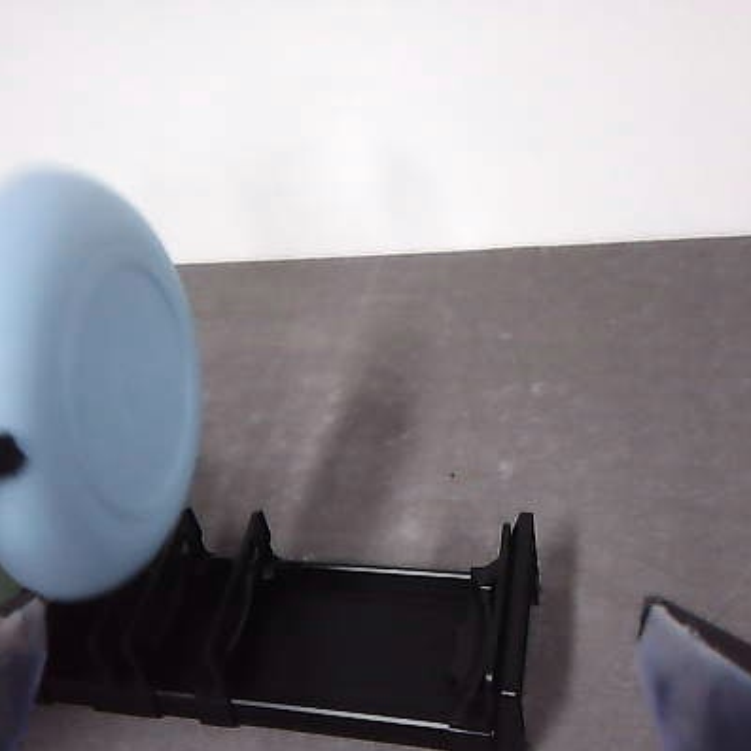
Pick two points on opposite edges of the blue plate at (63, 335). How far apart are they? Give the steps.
Actual size ≈ 19.7 cm
Opposite edges: (44, 171), (94, 595)
Size in the image = √((94 − 44)² + (595 − 171)²) = 427 px
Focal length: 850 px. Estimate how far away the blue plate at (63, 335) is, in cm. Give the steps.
Depth = focal length × actual size ÷ size in the image = 850 × 19.7 ÷ 427 = 39.2 cm
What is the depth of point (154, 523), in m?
0.442
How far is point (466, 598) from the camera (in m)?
0.545
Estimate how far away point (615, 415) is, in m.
0.643
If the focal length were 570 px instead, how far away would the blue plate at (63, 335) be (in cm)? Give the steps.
Depth = focal length × actual size ÷ size in the image = 570 × 19.7 ÷ 427 = 26.3 cm
